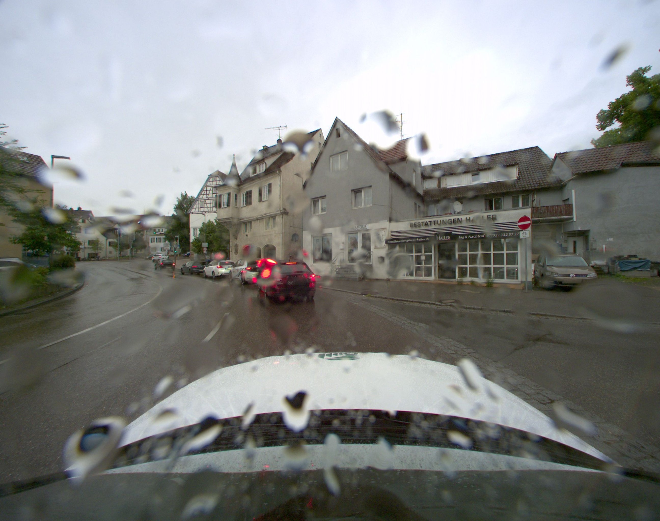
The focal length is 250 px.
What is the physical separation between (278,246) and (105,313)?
1515 centimetres

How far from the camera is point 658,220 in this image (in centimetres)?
1598

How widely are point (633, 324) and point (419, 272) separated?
902cm

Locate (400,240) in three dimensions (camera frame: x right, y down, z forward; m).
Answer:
(3.95, -1.14, 14.90)

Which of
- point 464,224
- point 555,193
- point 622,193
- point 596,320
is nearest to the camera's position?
point 596,320

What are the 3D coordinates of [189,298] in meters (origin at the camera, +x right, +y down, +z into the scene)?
(-6.01, 1.61, 10.21)

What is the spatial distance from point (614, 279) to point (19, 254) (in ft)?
145

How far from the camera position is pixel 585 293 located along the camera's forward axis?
34.2 ft

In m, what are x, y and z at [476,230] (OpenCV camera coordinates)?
(7.42, -1.46, 12.89)

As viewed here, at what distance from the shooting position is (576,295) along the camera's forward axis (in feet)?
31.7

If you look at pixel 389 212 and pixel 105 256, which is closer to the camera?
pixel 389 212

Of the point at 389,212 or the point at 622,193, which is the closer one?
the point at 389,212

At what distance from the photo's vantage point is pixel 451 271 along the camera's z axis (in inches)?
703

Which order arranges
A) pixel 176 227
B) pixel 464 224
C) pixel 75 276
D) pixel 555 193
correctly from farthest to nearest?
1. pixel 176 227
2. pixel 555 193
3. pixel 75 276
4. pixel 464 224

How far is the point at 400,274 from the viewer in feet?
50.7

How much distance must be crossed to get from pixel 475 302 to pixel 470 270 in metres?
5.96

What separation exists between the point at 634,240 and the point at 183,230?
82.7 metres

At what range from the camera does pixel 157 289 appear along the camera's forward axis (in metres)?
13.3

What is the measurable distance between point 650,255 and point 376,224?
18.0m

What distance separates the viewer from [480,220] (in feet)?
41.5

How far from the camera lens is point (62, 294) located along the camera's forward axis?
11668 millimetres

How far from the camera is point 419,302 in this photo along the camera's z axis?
839 centimetres

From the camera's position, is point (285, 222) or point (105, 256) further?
point (105, 256)
